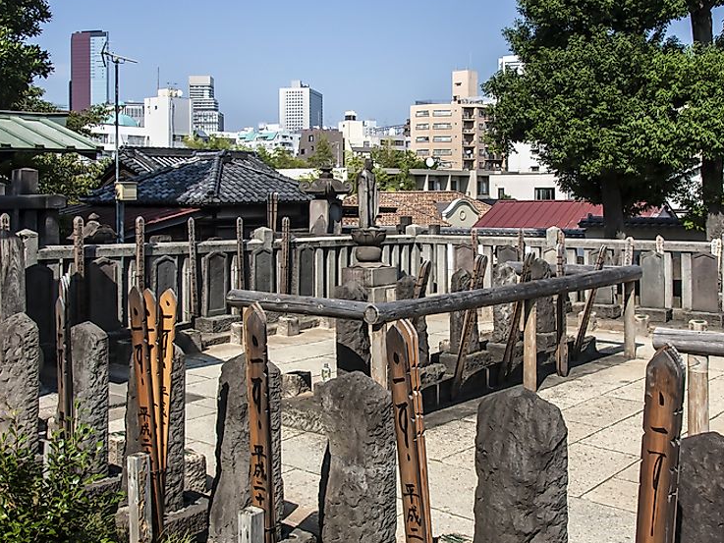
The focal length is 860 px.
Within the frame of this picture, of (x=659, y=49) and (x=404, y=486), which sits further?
(x=659, y=49)

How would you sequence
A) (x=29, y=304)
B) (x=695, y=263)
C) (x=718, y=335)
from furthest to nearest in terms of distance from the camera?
(x=695, y=263) → (x=29, y=304) → (x=718, y=335)

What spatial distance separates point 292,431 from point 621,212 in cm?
1453

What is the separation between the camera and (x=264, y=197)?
81.0ft

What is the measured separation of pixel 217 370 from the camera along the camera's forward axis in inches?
473

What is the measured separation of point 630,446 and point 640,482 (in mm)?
5020

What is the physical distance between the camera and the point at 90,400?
5836mm

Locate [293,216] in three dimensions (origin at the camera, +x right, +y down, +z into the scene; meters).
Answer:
(-2.06, -1.66, 25.99)

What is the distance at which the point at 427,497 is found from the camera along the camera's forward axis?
403cm

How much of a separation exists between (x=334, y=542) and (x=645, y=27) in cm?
1840

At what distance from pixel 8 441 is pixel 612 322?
10854 mm

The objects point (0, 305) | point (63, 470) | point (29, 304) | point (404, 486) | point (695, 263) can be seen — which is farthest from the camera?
point (695, 263)

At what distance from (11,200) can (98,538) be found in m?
7.28

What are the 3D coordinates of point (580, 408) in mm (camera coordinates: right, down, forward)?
(2430, 1533, 9480)

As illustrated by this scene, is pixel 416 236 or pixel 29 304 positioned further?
pixel 416 236

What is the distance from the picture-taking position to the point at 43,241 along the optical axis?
1193 centimetres

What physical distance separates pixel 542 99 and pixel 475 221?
19.7 metres

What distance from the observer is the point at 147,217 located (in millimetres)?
23228

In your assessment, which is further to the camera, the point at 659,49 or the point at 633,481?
the point at 659,49

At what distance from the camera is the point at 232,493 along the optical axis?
4981 mm

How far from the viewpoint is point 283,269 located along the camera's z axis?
15.4 metres

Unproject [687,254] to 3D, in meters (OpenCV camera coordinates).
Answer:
(5.60, -0.29, 14.56)

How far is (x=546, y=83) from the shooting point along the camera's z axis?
66.6 ft
